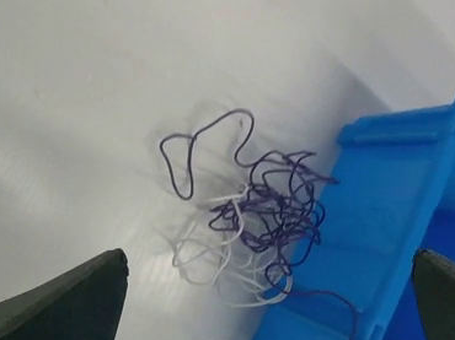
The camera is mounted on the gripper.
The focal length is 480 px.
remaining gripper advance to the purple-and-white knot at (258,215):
5 in
